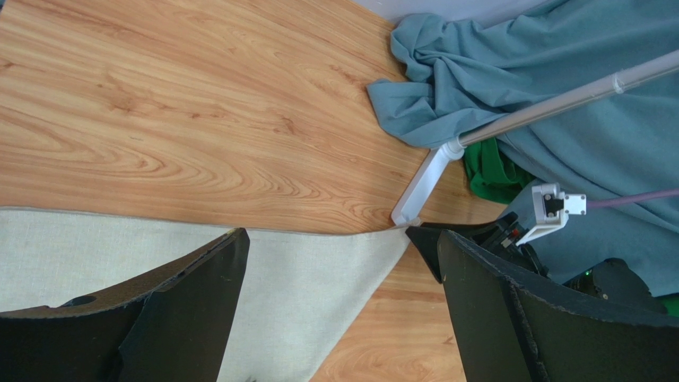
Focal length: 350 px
* **the cloth at (71, 253) forward offset from fingertips along the gripper's pointing direction (mm):** 74
* **fingertip-to-cloth at (71, 253) lateral offset (mm; positive means left):** +248
